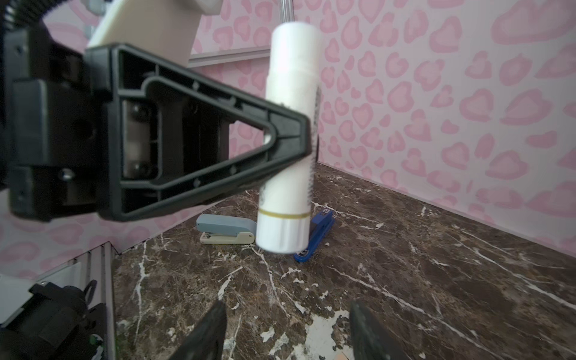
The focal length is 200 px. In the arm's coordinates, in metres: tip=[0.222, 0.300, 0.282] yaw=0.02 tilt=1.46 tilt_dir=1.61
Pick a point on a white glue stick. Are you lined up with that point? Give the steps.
White glue stick: at (292, 83)
Spot straight below the gripper: below the picture
Gap right in the picture ≈ 0.018 m
Gap up in the picture ≈ 0.038 m
Picture right, in the arm's axes = (cos(yaw), sin(yaw)) = (cos(0.02), sin(0.02)) = (1.000, 0.020)
Picture up, in the arm's axes = (-sin(yaw), cos(yaw)) = (-0.020, 1.000)
Move = gap right * picture right + gap up * picture up = 0.018 * (1.000, 0.020) + 0.038 * (-0.020, 1.000) = (0.017, 0.038) m
Target = tip + move = (0.222, 0.300) + (0.017, 0.038) = (0.239, 0.338) m
Distance to move = sqrt(0.017^2 + 0.038^2) = 0.042 m
Lined up (within 0.02 m)? 0.042 >= 0.02, so no
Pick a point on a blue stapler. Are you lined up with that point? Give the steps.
Blue stapler: at (322, 221)
Spot straight below the gripper: below the picture
Gap right in the picture ≈ 0.052 m
Gap up in the picture ≈ 0.302 m
Picture right, in the arm's axes = (cos(yaw), sin(yaw)) = (cos(0.02), sin(0.02)) = (1.000, 0.020)
Picture up, in the arm's axes = (-sin(yaw), cos(yaw)) = (-0.020, 1.000)
Move = gap right * picture right + gap up * picture up = 0.052 * (1.000, 0.020) + 0.302 * (-0.020, 1.000) = (0.046, 0.303) m
Target = tip + move = (0.222, 0.300) + (0.046, 0.303) = (0.268, 0.603) m
Distance to move = sqrt(0.046^2 + 0.303^2) = 0.306 m
Lined up (within 0.02 m)? 0.306 >= 0.02, so no
